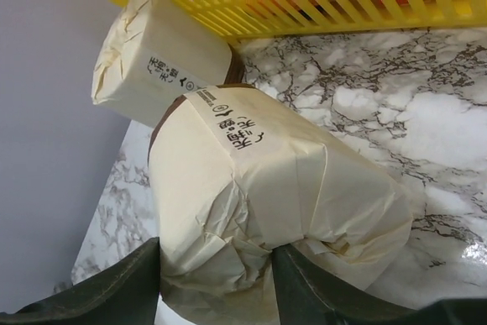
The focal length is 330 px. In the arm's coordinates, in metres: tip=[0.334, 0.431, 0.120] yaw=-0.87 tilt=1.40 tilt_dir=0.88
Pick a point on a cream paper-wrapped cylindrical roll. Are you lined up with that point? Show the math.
Cream paper-wrapped cylindrical roll: at (159, 55)
Going straight down, the gripper lands at: (216, 246)
Error right in the image ≈ -0.076 m
Error up in the image ≈ 0.191 m
Image right, in the arm's axes = (cos(yaw), sin(yaw)) = (cos(-0.87), sin(-0.87)) = (0.645, -0.764)
Image up, in the arm's axes = (-sin(yaw), cos(yaw)) = (0.764, 0.645)
Move = error right × image right + error up × image up = -0.076 × (0.645, -0.764) + 0.191 × (0.764, 0.645) = (0.097, 0.181) m
New position = tip + move = (0.334, 0.431) + (0.097, 0.181) = (0.431, 0.612) m
Length of the move = √(0.097² + 0.181²) = 0.205 m
Lined up (within 0.02 m)? 0.205 ≥ 0.02, so no
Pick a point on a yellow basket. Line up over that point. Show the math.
Yellow basket: at (233, 18)
Going straight down, the gripper lands at: (216, 246)
Error right in the image ≈ -0.028 m, after correcting for the viewing angle (in raw pixels, the point is right of the landing spot)
Error up in the image ≈ 0.233 m
Image right, in the arm's axes = (cos(yaw), sin(yaw)) = (cos(-0.87), sin(-0.87)) = (0.645, -0.764)
Image up, in the arm's axes = (-sin(yaw), cos(yaw)) = (0.764, 0.645)
Move = error right × image right + error up × image up = -0.028 × (0.645, -0.764) + 0.233 × (0.764, 0.645) = (0.160, 0.172) m
New position = tip + move = (0.334, 0.431) + (0.160, 0.172) = (0.494, 0.603) m
Length of the move = √(0.160² + 0.172²) = 0.235 m
Lined up before moving (within 0.02 m)? 0.235 ≥ 0.02, so no
